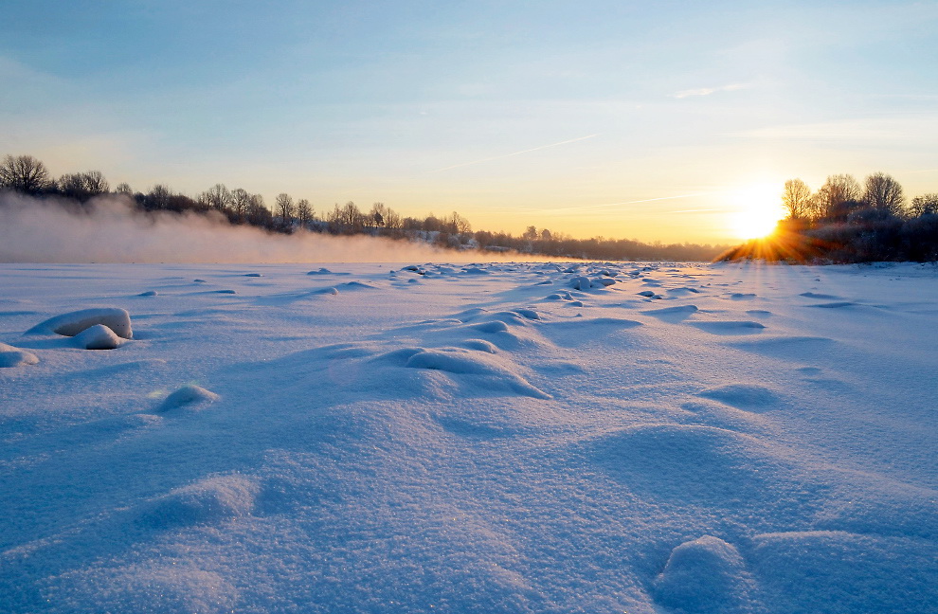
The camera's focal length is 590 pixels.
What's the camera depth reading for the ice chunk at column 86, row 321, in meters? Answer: 4.55 metres.
